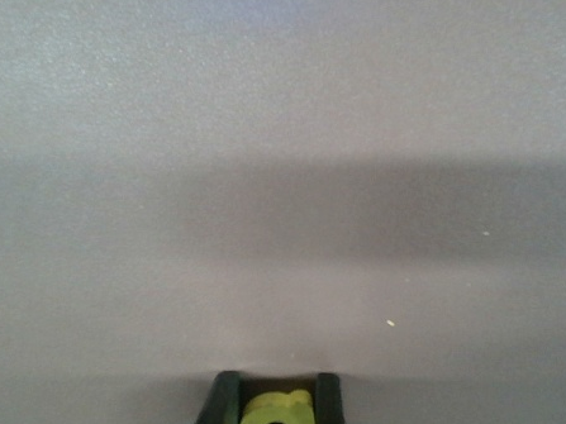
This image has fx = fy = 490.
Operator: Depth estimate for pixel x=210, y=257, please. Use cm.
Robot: 15.1 centimetres
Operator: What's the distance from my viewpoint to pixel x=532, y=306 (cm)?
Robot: 14.7 centimetres
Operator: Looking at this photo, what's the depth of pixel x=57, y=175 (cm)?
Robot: 15.0 centimetres
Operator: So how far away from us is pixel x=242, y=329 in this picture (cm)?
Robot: 15.4 centimetres
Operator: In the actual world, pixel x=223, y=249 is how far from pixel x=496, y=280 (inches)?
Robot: 3.3 inches
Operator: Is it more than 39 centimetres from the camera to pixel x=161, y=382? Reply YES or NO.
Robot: NO
